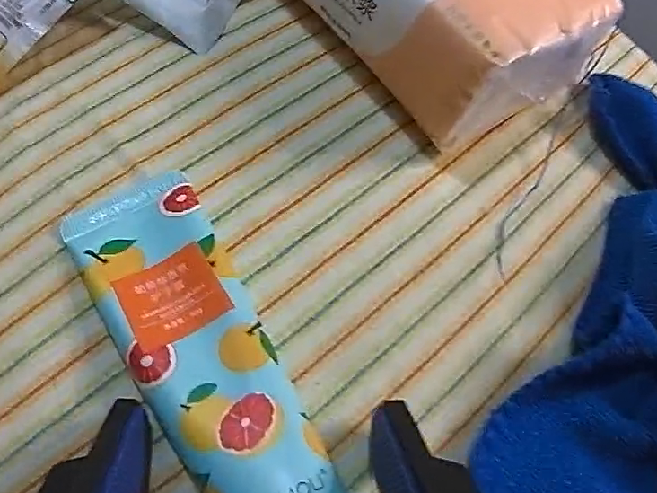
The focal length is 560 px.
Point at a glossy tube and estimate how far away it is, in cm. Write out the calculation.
Location: (205, 374)
Opposite edges: (158, 428), (283, 364)
Apparent size = √((283 − 158)² + (428 − 364)²) = 140 px
Actual size ≈ 3.1 cm
Distance = focal length × actual size ÷ apparent size = 560 × 3.1 ÷ 140 = 12.4 cm
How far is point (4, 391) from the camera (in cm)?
12.6
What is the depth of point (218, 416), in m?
0.11
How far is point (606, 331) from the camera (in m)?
0.12
